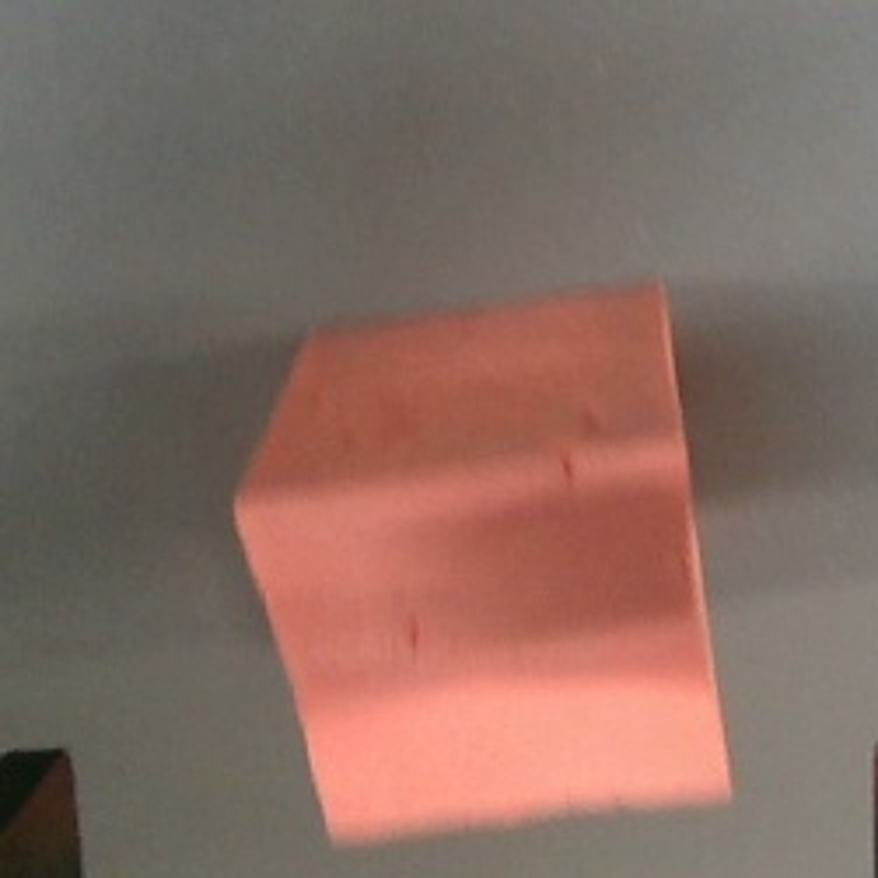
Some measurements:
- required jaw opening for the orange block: 6.3 cm
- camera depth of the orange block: 19.0 cm
